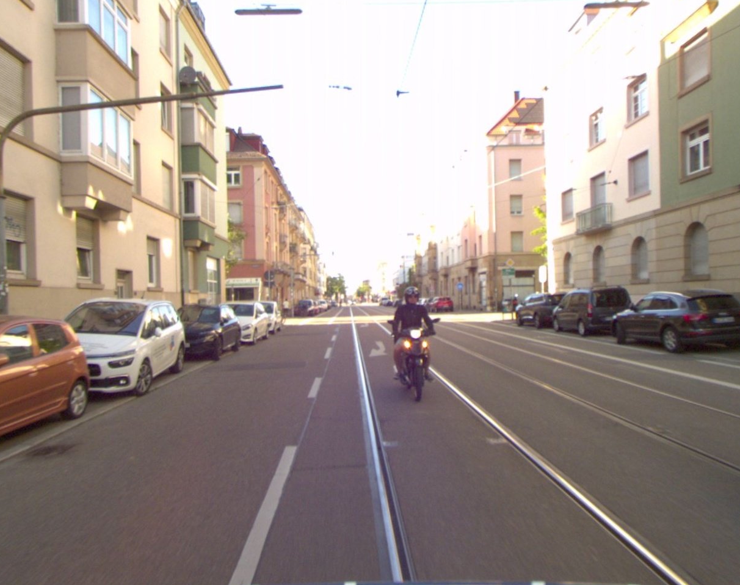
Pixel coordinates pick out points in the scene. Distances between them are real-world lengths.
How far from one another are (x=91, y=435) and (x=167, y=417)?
1204 millimetres

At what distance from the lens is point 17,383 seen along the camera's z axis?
6280 mm

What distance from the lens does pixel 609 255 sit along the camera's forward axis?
89.1 feet

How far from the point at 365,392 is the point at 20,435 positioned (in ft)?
17.9

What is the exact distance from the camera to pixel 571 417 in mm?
7752

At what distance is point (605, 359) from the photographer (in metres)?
14.9

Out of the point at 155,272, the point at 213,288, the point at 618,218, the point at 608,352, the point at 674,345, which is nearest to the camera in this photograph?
the point at 674,345

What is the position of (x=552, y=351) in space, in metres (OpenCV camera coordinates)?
(5.44, 1.78, 16.85)

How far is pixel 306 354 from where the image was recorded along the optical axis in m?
16.7

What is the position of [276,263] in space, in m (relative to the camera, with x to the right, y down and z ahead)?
(-9.32, -2.76, 54.32)

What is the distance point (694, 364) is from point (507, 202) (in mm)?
37584

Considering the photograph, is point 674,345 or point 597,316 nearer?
point 674,345

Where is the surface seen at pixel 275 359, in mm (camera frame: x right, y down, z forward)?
(-2741, 1935, 15682)

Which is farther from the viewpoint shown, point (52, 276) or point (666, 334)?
point (666, 334)

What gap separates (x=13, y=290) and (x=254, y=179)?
38.8 metres

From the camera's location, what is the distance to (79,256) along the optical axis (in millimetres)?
16427

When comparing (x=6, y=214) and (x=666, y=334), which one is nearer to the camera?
(x=6, y=214)

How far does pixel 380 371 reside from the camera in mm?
12739

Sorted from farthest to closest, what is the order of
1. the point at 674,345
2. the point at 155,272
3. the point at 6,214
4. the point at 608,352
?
the point at 155,272 > the point at 608,352 > the point at 674,345 > the point at 6,214

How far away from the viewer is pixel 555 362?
1413 cm

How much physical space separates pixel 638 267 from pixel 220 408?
21.7m

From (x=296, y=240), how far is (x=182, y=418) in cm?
6644

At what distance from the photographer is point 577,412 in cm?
811
